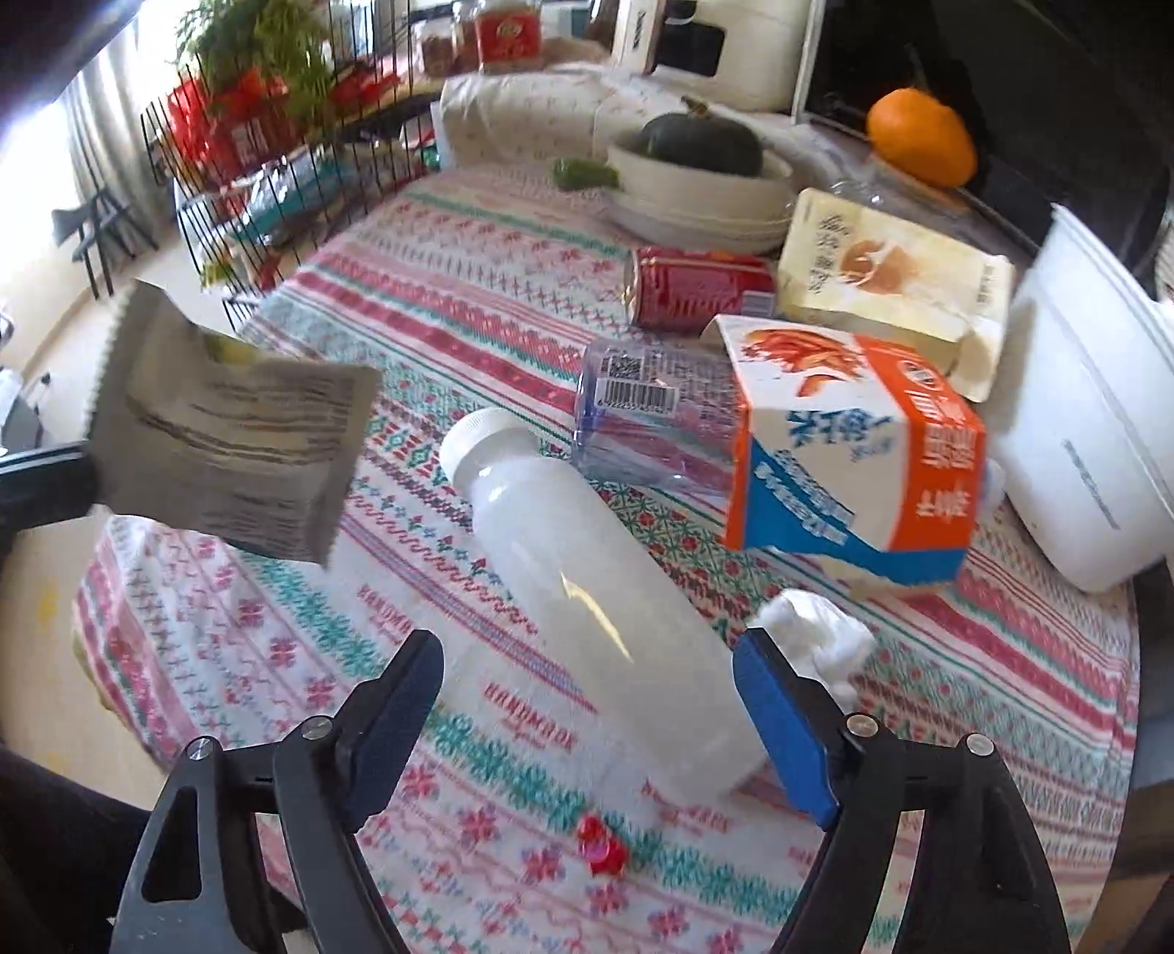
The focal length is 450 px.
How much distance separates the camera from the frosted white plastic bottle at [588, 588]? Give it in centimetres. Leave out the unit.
13.9

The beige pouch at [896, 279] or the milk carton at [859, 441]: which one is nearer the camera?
milk carton

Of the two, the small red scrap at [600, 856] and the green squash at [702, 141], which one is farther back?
green squash

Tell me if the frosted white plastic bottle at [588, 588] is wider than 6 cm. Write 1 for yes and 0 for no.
0

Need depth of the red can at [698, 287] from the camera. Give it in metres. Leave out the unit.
0.219

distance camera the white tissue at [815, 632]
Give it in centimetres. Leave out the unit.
13.3

